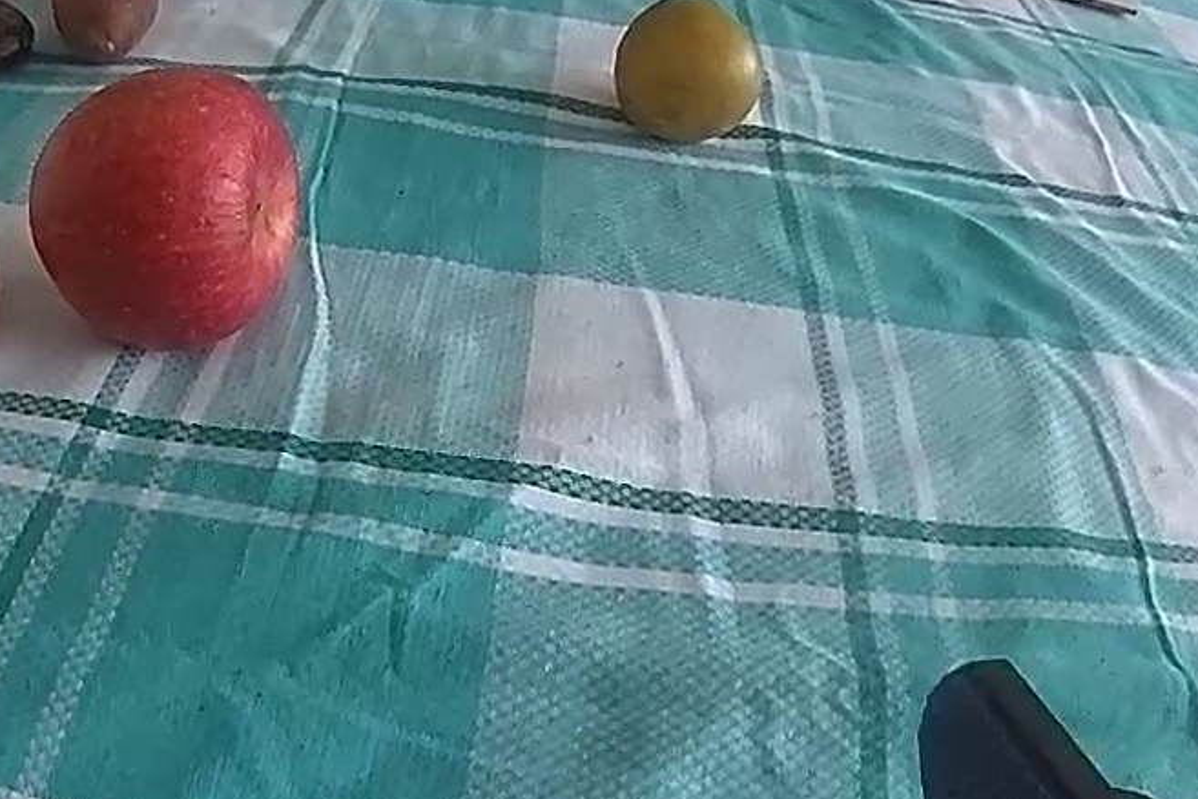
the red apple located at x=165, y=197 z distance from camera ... 234 mm
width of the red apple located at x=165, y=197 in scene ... 63 mm
